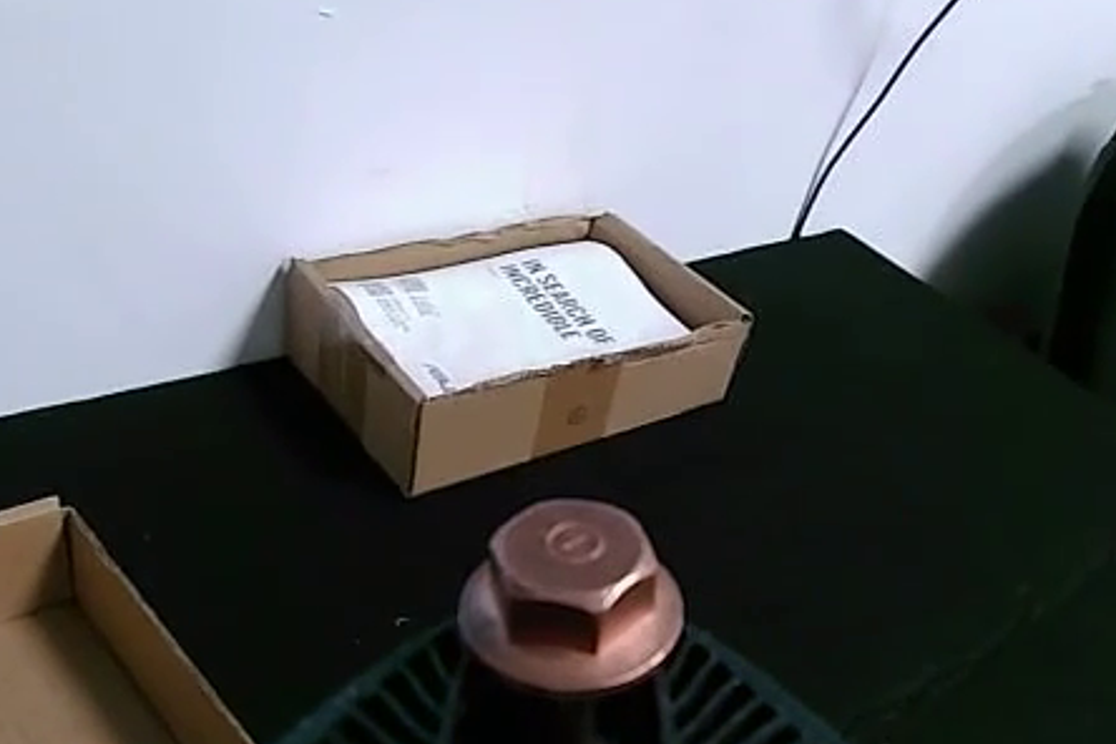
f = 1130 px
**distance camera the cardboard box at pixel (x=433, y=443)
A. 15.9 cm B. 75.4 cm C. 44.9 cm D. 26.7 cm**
C

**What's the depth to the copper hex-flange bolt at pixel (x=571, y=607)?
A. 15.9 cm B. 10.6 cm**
B

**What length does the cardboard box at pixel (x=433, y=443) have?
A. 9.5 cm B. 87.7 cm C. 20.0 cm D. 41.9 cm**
C

